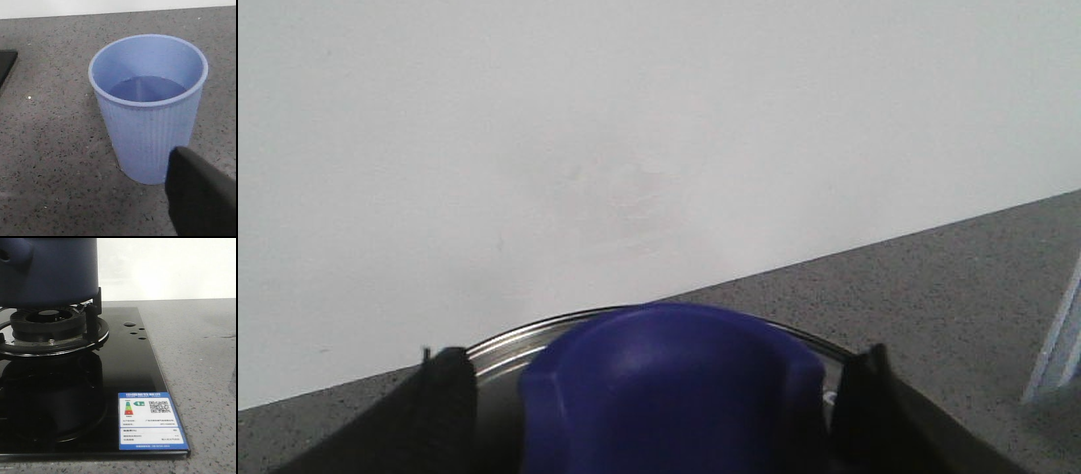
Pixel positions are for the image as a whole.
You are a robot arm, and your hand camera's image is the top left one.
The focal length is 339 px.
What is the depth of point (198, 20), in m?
0.47
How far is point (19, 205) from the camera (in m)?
0.30
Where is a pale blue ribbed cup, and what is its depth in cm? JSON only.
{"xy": [148, 105], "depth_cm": 21.3}
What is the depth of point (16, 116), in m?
0.39
